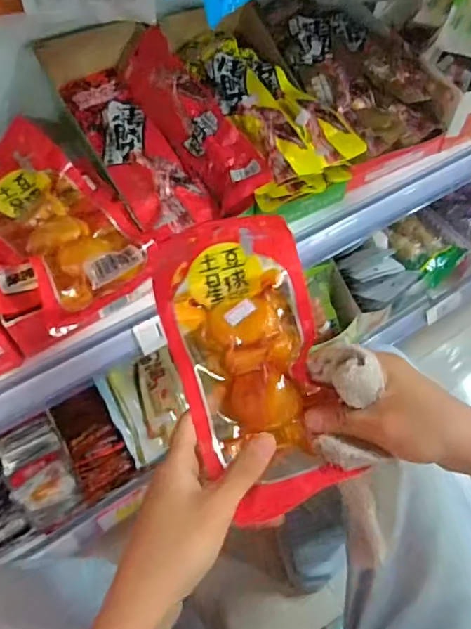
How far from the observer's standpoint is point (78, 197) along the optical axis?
1.736 feet

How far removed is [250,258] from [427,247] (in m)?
0.570

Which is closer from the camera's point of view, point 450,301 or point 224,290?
point 224,290

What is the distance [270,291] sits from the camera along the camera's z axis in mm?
391

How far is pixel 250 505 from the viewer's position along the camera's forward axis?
1.053 feet

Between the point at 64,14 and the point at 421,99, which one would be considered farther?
the point at 421,99

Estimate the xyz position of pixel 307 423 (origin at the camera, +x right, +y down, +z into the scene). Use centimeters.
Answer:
(5.0, 7.2, 35.9)

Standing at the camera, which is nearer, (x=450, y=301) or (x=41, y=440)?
(x=41, y=440)

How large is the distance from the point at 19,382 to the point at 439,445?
0.391 metres

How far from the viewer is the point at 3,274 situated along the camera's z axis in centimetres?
49.5

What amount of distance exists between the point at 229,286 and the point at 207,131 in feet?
0.750

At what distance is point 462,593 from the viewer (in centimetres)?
49.2

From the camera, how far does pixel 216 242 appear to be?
1.373ft

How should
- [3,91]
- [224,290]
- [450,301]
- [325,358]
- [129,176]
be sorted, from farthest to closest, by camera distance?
[450,301] → [3,91] → [129,176] → [224,290] → [325,358]

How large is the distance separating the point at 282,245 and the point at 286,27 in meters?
0.383

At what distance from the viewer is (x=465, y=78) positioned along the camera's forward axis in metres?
0.639

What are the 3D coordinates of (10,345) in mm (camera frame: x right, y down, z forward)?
(-196, 24, 494)

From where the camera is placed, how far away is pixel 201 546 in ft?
0.984

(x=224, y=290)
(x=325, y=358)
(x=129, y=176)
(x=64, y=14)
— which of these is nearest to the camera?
(x=325, y=358)

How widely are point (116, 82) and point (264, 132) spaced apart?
0.201 metres

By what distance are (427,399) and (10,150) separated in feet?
1.506

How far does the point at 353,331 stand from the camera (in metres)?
0.823

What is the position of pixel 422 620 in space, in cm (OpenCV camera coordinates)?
(16.9, 26.9, 48.0)
